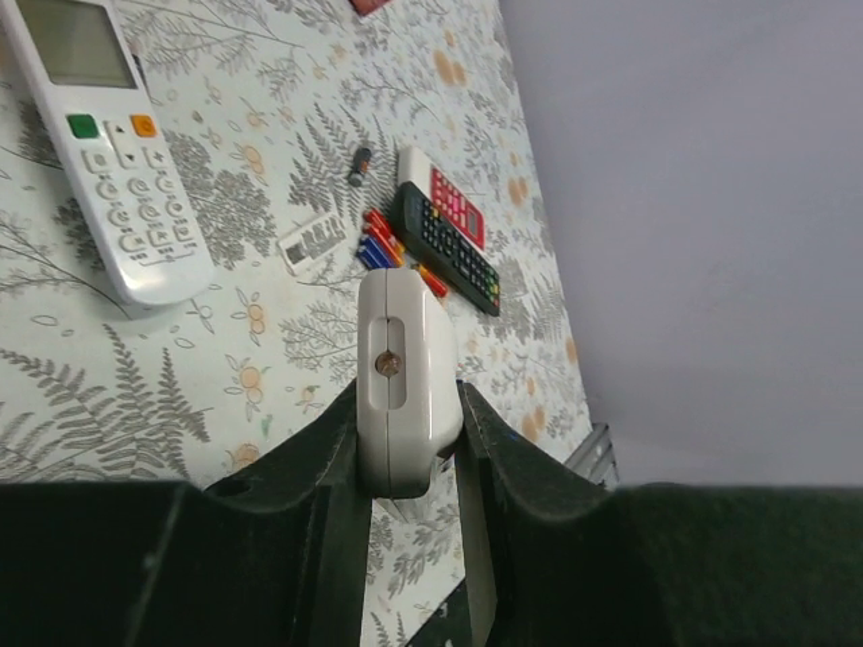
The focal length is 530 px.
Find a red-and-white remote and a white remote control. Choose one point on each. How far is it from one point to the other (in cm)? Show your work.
Red-and-white remote: at (418, 169), depth ≈ 44.2 cm
White remote control: at (70, 50), depth ≈ 21.0 cm
Offset in the image plane ≈ 14.1 cm
Depth offset = 44.2 − 21.0 = 23.2 cm
Distance = √(offset in the image plane² + depth offset²) = √(14.1² + 23.2²) = 27.1 cm
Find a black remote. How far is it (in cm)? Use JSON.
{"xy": [429, 236], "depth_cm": 41.9}
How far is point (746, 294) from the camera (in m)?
0.697
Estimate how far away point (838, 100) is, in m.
0.626
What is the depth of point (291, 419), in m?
0.300
